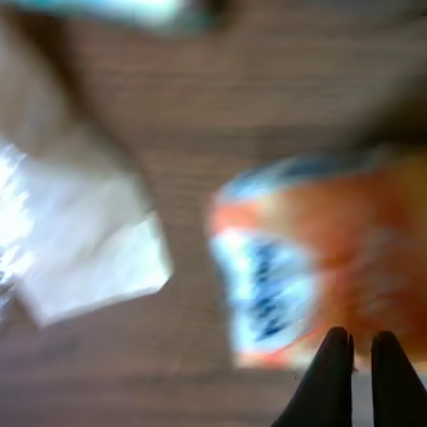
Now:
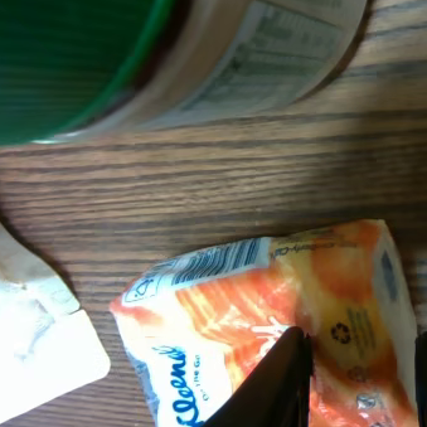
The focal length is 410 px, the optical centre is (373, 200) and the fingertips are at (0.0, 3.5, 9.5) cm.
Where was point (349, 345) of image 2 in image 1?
out of view
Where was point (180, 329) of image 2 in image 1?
[278, 230]
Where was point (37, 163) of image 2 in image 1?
[131, 57]
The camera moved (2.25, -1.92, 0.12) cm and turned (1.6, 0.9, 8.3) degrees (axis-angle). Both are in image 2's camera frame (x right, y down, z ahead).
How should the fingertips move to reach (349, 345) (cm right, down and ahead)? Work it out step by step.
Match in image 1: out of view, so can't triangulate
Depth by eye ≈ 8.8 cm
Right of the camera = (x - centre x) × depth / focal length = (349 - 373) × 8.8 / 410 = -0.5 cm
Down from the camera = (y - centre y) × depth / focal length = (345 - 200) × 8.8 / 410 = 3.1 cm
From the fingertips = (right, down, depth) - fingertips = (-0.5, 3.1, 8.8) - (0.0, 3.5, 9.5) = (-0.5, -0.4, -0.7) cm
Between the fingers? yes
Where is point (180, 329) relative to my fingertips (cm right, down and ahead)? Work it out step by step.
Match in image 1: (278, 230)
Lens distortion: small
Without the rotation = (278, 230) rotated by (-1.6, -0.9, -8.3) degrees = (277, 256)
Disparity in x = 277 - 180 = 97 px
Pixels from centre = 277 - 373 = -96 px
Depth = (focal length × move right - pixels from centre × move ahead) / disparity = (410 × 2.25 - (-96) × 0.12) / 97 = (922.5 - (-11.52)) / 97 = 934.02 / 97 = 9.6 cm
Right of the camera = (x - centre x) × depth / focal length = (180 - 373) × 9.6 / 410 = -4.5 cm
Down from the camera = (y - centre y) × depth / focal length = (329 - 200) × 9.6 / 410 = 3.0 cm
From the fingertips = (right, down, depth) - fingertips = (-4.5, 3.0, 9.6) - (0.0, 3.5, 9.5) = (-4.5, -0.5, 0.1) cm
Between the fingers? maybe
